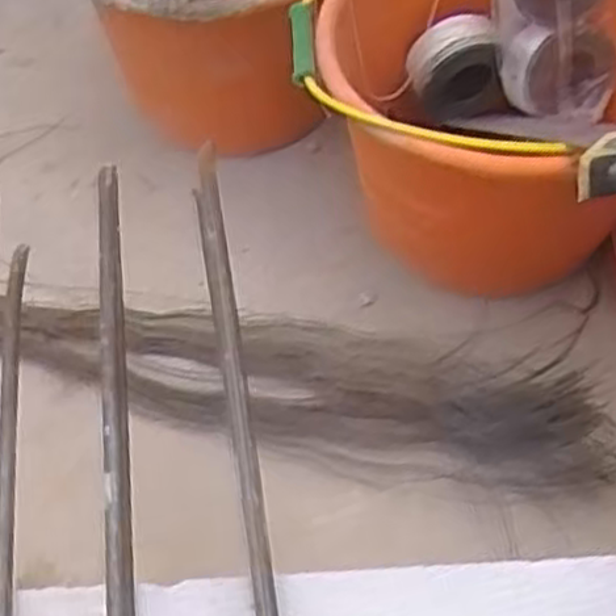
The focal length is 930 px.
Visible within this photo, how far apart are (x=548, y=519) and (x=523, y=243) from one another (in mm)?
228

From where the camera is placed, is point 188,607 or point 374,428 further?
point 374,428

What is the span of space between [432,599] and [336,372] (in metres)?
0.327

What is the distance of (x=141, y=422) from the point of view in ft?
2.546

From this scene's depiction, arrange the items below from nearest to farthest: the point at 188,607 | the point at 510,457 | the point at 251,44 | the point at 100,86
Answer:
the point at 188,607
the point at 510,457
the point at 251,44
the point at 100,86

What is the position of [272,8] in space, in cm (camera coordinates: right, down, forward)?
(-3.0, -24.9, 76.8)

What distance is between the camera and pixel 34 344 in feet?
2.669

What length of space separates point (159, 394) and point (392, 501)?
0.694 feet

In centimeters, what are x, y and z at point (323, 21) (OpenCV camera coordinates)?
(1.1, -21.7, 70.5)

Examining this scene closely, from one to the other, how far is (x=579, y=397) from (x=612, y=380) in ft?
0.117

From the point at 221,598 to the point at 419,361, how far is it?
1.218ft

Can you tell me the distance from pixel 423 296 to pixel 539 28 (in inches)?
9.89

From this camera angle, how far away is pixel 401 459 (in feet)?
2.472

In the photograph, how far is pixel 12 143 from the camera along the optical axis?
3.288 feet

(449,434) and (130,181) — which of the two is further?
(130,181)

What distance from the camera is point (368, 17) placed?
801mm

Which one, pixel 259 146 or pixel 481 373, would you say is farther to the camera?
pixel 259 146

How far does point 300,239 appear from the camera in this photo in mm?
888

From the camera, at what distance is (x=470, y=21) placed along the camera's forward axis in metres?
0.833

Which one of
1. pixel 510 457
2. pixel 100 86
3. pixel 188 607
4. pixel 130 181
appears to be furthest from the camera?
pixel 100 86

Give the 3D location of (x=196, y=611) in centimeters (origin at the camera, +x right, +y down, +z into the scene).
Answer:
(-5.6, 15.2, 46.9)

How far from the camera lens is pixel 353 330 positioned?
816 millimetres

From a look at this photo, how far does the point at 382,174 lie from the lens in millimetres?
729
